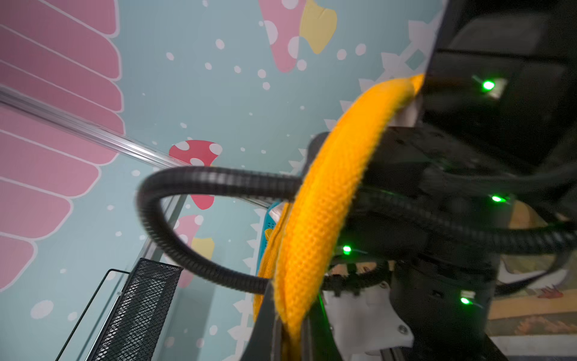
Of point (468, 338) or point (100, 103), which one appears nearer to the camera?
point (468, 338)

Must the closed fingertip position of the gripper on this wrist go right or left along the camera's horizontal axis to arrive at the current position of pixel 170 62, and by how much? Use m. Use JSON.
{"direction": "left", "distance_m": 0.267}

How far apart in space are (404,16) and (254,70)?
0.977 feet

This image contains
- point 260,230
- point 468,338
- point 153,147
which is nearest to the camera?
point 468,338

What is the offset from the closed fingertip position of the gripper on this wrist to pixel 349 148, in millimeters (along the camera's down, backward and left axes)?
(-58, 30, -19)

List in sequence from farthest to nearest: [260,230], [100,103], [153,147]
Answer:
[260,230], [153,147], [100,103]

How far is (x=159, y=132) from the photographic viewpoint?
596mm

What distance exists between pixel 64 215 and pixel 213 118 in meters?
0.43

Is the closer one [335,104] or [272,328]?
[272,328]

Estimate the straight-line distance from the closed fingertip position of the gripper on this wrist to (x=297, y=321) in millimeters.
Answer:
31

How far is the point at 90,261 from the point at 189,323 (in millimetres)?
276

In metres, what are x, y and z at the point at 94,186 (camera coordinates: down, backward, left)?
(0.032, -0.557, 0.547)

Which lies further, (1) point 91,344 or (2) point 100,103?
(2) point 100,103

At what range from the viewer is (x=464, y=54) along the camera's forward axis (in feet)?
0.32

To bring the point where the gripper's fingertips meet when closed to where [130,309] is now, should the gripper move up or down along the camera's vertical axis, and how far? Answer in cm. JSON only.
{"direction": "down", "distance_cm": 23.0}

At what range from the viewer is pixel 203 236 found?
0.64m

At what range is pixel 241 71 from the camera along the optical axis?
0.45 metres

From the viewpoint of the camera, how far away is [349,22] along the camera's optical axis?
1.207 feet

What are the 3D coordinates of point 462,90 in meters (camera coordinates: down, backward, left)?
(-0.039, -0.101, -0.086)

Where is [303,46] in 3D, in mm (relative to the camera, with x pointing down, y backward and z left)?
(-238, -403, -24)

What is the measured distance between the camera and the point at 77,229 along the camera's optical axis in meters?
0.50

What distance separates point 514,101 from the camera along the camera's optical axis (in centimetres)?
8.5

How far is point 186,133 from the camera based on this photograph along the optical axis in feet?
1.94

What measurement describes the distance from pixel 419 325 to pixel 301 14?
436mm

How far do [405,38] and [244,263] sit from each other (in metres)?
0.70

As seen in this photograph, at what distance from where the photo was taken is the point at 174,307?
52.1cm

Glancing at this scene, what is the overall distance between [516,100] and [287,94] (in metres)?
0.43
